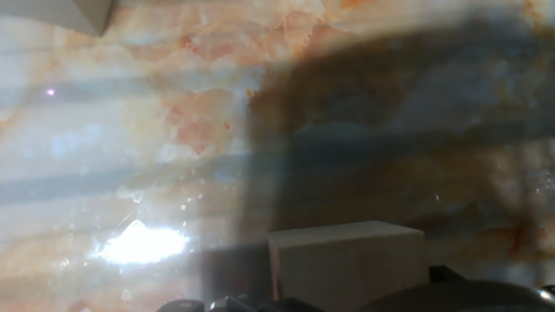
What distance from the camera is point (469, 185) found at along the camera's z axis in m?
0.26

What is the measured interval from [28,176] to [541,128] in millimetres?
265

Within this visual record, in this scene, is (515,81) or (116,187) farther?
(515,81)

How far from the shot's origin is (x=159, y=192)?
236 mm

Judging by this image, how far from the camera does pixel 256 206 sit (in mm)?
242

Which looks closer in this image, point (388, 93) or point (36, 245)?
point (36, 245)

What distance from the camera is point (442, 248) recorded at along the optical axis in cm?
25.4

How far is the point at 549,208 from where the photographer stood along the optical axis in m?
0.26

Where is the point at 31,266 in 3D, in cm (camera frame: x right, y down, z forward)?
(-11.6, 5.2, 22.6)

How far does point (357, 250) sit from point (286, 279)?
1.18 inches

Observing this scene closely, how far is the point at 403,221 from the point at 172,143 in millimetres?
125

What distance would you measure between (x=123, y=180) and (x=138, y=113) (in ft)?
0.11

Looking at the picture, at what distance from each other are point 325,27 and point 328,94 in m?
0.04

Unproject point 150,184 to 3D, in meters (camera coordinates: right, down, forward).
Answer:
(-0.063, 0.014, 0.236)

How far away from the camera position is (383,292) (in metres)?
0.19

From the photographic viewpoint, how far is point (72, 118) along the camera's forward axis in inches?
9.19

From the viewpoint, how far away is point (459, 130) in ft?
0.85

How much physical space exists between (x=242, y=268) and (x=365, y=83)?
11.5cm

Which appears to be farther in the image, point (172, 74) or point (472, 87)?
point (472, 87)

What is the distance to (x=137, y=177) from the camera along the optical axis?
0.773ft

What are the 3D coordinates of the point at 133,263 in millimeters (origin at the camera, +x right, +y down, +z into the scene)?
(-70, 52, 232)
